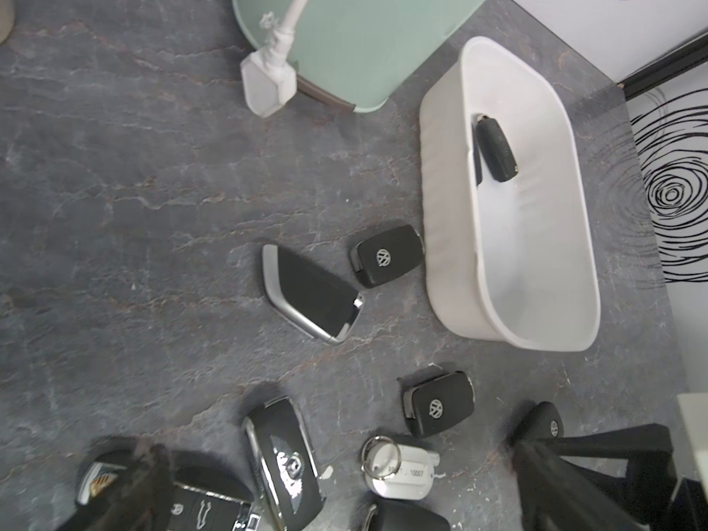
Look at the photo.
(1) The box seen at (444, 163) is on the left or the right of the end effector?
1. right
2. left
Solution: 1. right
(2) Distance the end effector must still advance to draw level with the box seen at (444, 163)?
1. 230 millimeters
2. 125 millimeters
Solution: 1. 230 millimeters
